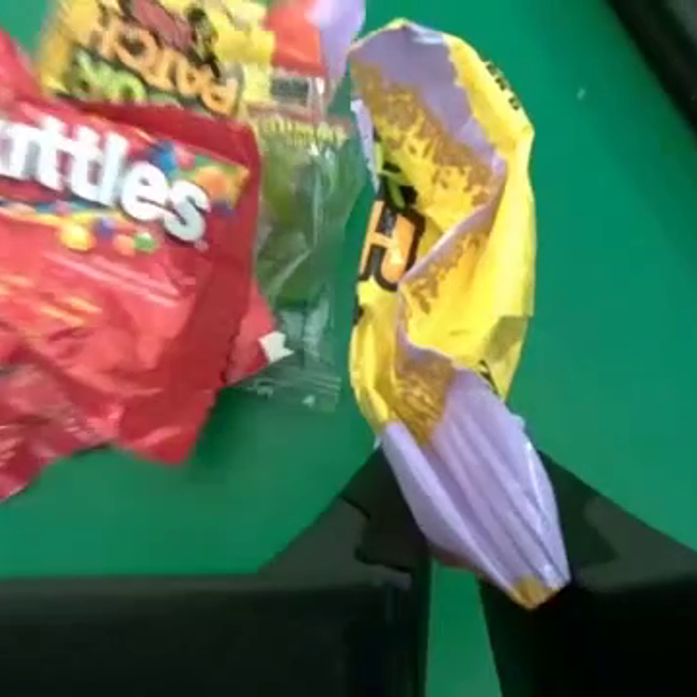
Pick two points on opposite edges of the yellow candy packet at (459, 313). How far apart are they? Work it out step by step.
True size ≈ 2.2 cm
Edges: (355, 322), (531, 308)
Apparent size = √((531 − 355)² + (322 − 308)²) = 177 px
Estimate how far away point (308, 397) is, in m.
0.146
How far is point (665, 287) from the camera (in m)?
0.158
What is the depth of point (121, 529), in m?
0.139
